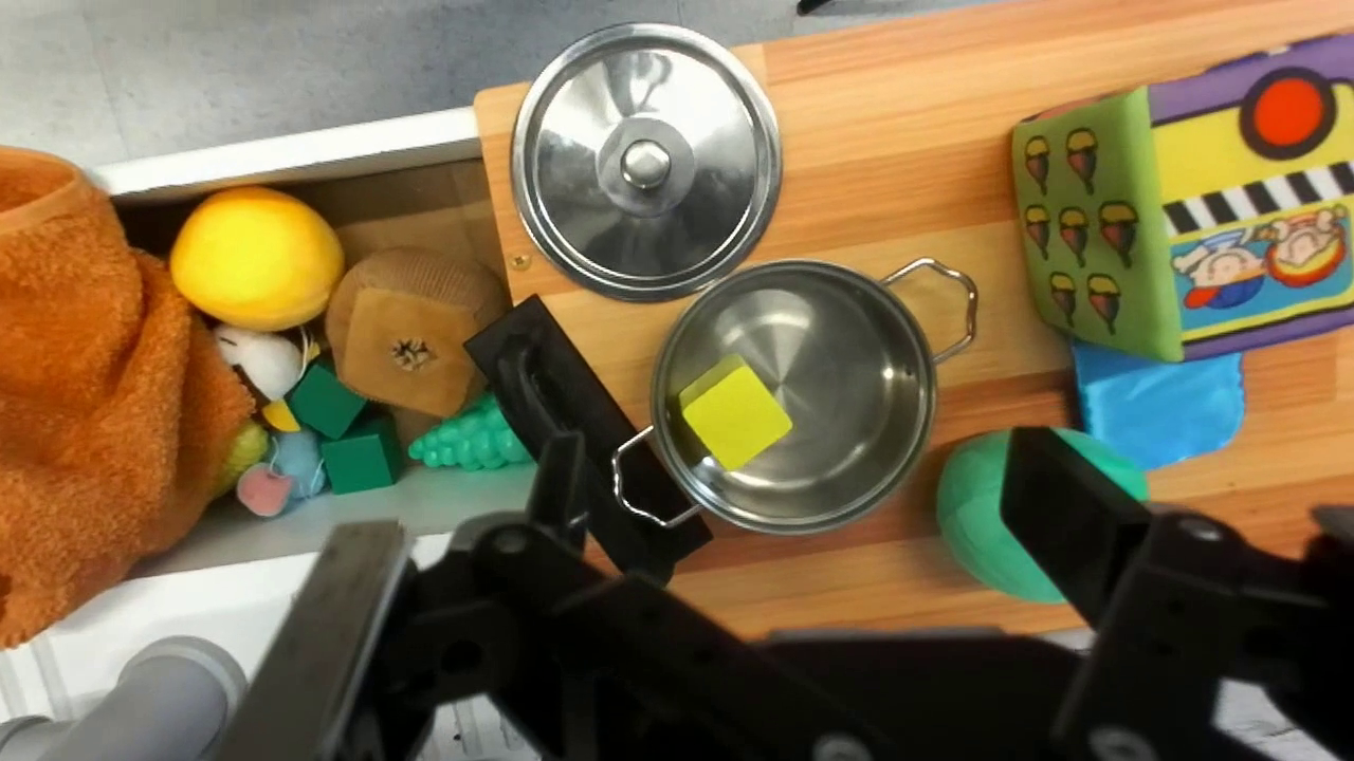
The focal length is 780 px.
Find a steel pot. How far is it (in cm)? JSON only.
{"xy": [835, 397], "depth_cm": 31.7}
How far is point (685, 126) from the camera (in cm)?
29.4
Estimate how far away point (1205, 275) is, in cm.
23.3
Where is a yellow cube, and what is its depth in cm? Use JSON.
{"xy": [736, 413], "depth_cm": 29.3}
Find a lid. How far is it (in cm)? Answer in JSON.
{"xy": [661, 195], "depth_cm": 30.0}
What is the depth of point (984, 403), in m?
0.328
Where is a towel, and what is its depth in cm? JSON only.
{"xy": [99, 401], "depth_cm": 30.8}
